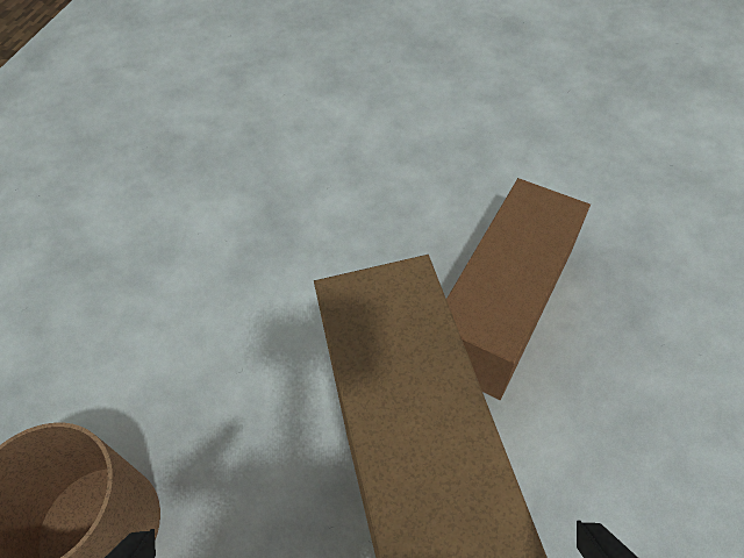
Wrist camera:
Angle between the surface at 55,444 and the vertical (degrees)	1°
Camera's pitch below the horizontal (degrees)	56°
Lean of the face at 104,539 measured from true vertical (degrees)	1°
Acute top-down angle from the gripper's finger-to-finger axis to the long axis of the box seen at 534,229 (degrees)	59°
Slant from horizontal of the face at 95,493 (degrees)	0°
